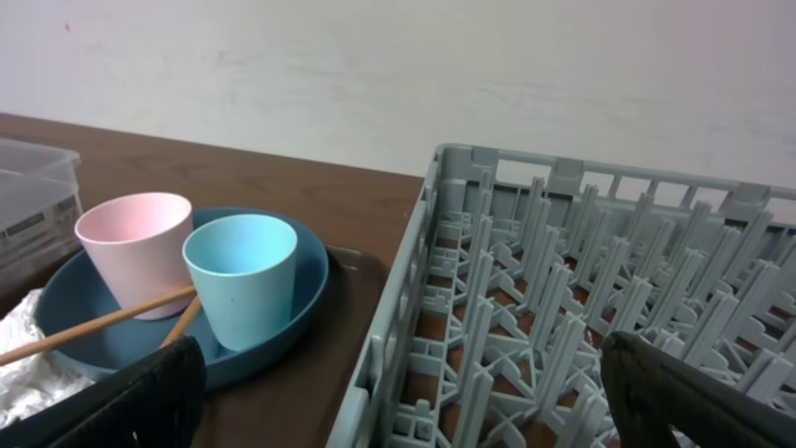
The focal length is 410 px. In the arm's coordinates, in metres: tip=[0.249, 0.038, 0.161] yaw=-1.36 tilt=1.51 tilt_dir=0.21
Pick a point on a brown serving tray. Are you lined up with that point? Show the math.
Brown serving tray: at (275, 411)
Where the gripper would land if lowered vertically: below the picture
Offset right in the picture ~ -0.073 m
Offset up in the picture ~ 0.110 m
Picture right, in the arm's axes = (cos(yaw), sin(yaw)) = (cos(-1.36), sin(-1.36)) = (0.209, -0.978)
Picture up, in the arm's axes = (-sin(yaw), cos(yaw)) = (0.978, 0.209)
Move = offset right * picture right + offset up * picture up = -0.073 * (0.209, -0.978) + 0.110 * (0.978, 0.209) = (0.092, 0.094) m
Goal = tip + move = (0.249, 0.038) + (0.092, 0.094) = (0.341, 0.132) m
Length of the move = sqrt(0.092**2 + 0.094**2) = 0.132 m
Lined up (within 0.02 m)? 0.132 >= 0.02, so no
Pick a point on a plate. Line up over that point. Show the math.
Plate: at (76, 300)
Where the gripper would land if lowered vertically: below the picture
Offset right in the picture ~ -0.234 m
Offset up in the picture ~ 0.168 m
Picture right, in the arm's axes = (cos(yaw), sin(yaw)) = (cos(-1.36), sin(-1.36)) = (0.209, -0.978)
Picture up, in the arm's axes = (-sin(yaw), cos(yaw)) = (0.978, 0.209)
Move = offset right * picture right + offset up * picture up = -0.234 * (0.209, -0.978) + 0.168 * (0.978, 0.209) = (0.115, 0.264) m
Goal = tip + move = (0.249, 0.038) + (0.115, 0.264) = (0.364, 0.302) m
Length of the move = sqrt(0.115**2 + 0.264**2) = 0.288 m
Lined up before moving (within 0.02 m)? 0.288 >= 0.02, so no
